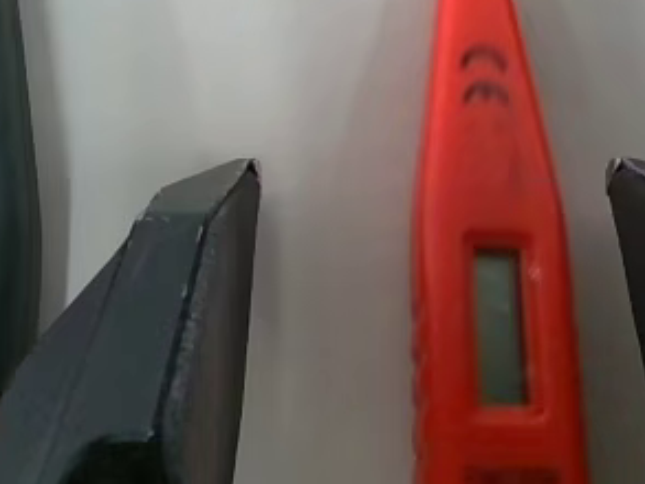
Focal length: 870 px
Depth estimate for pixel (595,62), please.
approximately 10.8 cm
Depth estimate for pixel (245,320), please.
approximately 10.1 cm
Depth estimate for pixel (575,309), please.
approximately 10.2 cm
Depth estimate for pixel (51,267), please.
approximately 10.5 cm
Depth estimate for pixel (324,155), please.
approximately 10.6 cm
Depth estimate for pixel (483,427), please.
approximately 9.3 cm
